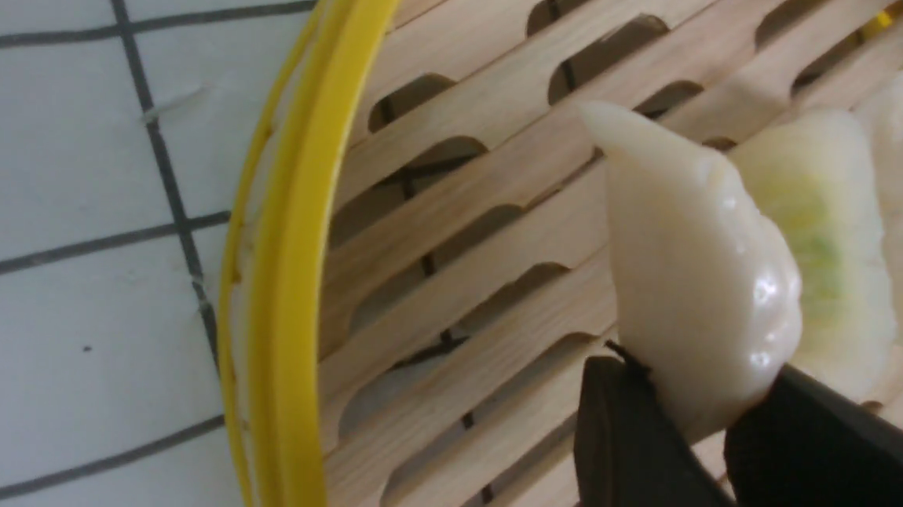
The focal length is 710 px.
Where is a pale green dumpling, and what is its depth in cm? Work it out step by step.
Position in the image: (833, 256)
Edges: (791, 122), (869, 388)
Span in pixels = sqrt((869 - 791)^2 + (388 - 122)^2) = 277 px
Actual span ≈ 5.7 cm
Depth = focal length * actual span / span in pixels = 710 * 5.7 / 277 = 14.6 cm
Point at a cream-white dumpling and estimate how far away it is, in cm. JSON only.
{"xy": [690, 279], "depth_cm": 10.2}
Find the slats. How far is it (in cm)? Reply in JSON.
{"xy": [502, 259], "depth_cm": 14.2}
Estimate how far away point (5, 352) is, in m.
0.134
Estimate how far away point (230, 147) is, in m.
0.150
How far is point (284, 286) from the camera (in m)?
0.084
